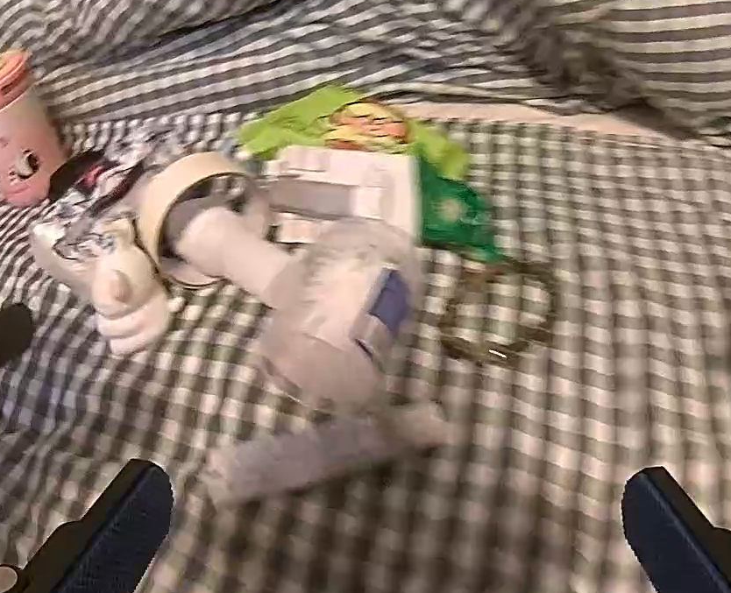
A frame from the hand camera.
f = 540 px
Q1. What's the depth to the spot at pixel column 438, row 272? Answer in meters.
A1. From where the picture was taken, the spot at pixel column 438, row 272 is about 0.330 meters away.

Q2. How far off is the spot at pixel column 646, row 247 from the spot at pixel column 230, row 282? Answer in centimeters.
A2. The spot at pixel column 230, row 282 and the spot at pixel column 646, row 247 are 27.1 centimeters apart.

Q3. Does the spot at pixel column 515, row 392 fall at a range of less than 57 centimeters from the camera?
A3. yes

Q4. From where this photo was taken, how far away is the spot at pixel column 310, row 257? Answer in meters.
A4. Seen from the camera, the spot at pixel column 310, row 257 lies at a depth of 0.277 meters.

